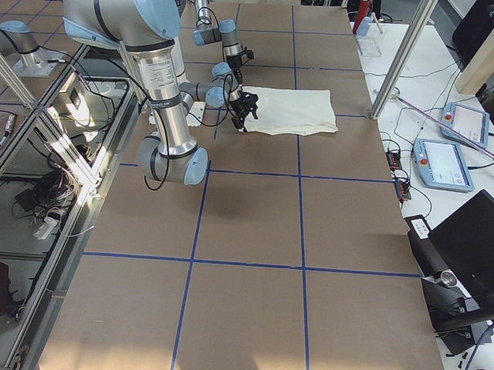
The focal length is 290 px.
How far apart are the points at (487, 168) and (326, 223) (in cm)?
94.4
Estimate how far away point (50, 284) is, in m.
1.766
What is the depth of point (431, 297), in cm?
100.0
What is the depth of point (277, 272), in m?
0.997
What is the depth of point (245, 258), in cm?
102.4
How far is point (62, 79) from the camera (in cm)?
171.2
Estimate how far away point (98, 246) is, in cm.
105.0
